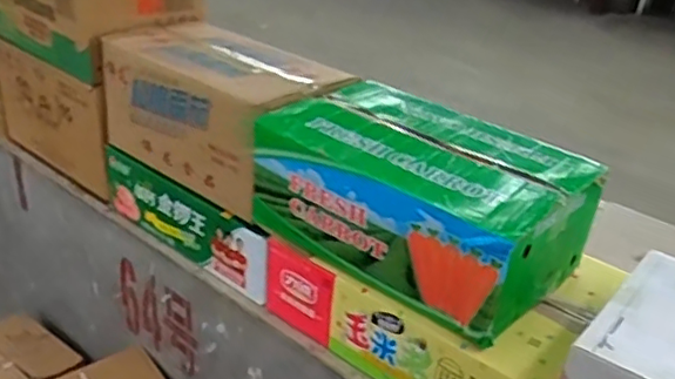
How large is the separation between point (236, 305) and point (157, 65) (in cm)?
39.7

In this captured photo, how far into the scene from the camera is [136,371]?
1.314 meters

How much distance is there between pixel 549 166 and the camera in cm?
86.8

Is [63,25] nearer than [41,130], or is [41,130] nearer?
[63,25]

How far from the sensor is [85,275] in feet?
4.654

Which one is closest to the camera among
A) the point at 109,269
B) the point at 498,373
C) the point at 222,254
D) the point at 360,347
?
the point at 498,373

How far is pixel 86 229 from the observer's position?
1350 millimetres

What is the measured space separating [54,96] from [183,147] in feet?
1.209

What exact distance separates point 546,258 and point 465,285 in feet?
0.432

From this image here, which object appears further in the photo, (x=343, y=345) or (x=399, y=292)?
(x=343, y=345)

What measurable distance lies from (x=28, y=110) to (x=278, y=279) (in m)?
0.710

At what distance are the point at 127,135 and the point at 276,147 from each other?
1.276ft

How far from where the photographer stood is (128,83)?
1131 millimetres

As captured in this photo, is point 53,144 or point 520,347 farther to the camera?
point 53,144

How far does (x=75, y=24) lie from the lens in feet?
3.769

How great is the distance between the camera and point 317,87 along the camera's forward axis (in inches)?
40.09

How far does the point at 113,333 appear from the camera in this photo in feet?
4.776

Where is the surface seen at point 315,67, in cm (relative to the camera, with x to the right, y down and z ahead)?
(-3.6, -19.8, 110.8)

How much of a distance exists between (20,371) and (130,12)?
81.1 centimetres

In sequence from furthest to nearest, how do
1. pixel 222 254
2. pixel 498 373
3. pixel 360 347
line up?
1. pixel 222 254
2. pixel 360 347
3. pixel 498 373

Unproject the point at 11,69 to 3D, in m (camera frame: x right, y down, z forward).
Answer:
(-0.652, -0.239, 1.380)

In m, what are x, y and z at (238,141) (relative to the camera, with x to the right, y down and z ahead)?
(-0.142, -0.069, 0.988)

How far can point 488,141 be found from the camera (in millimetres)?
934
